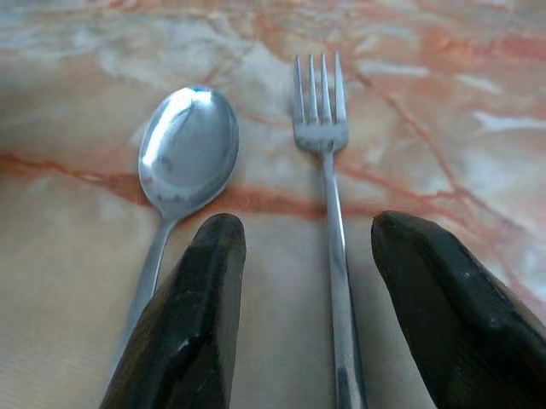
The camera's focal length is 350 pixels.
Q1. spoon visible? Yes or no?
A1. yes

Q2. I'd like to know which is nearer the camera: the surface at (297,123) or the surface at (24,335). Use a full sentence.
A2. Of the surface at (297,123) and the surface at (24,335), the one in front from the camera's view is the surface at (24,335).

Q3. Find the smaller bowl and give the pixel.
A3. I can't find the smaller bowl in this picture.

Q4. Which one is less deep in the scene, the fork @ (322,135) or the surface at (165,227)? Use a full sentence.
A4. Between the fork @ (322,135) and the surface at (165,227), the lens is nearest to the surface at (165,227).

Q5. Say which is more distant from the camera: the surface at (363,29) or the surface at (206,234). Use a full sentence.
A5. For the surface at (363,29) versus the surface at (206,234), the deeper object is the surface at (363,29).

